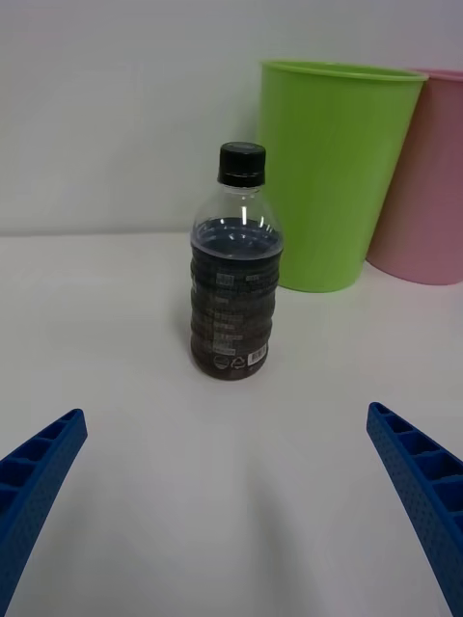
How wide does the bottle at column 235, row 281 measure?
65mm.
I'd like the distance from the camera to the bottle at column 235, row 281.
263mm.
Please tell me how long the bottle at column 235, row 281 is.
182mm.
